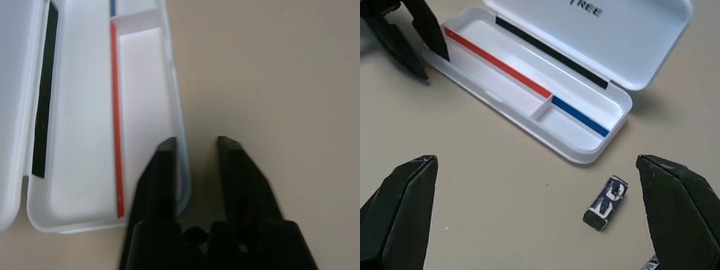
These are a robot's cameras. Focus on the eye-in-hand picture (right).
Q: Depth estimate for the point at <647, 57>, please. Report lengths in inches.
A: 12.2in
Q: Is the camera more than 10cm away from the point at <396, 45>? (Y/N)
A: Y
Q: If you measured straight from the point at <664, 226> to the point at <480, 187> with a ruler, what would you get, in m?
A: 0.172m
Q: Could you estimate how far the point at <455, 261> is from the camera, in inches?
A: 8.5in
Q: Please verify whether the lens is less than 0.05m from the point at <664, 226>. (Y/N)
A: N
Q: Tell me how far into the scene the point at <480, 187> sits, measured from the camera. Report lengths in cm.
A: 25.4cm
